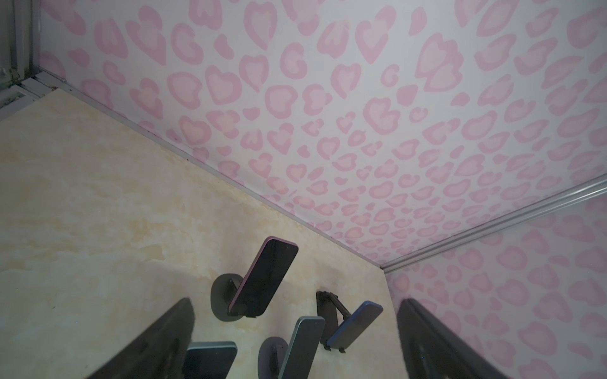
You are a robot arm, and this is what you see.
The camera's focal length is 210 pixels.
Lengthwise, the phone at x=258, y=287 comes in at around 14.5 cm.
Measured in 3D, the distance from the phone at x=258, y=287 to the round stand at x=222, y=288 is 9.9 cm.
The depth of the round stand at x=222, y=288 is 41.7 cm.
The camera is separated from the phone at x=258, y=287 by 36.4 cm.
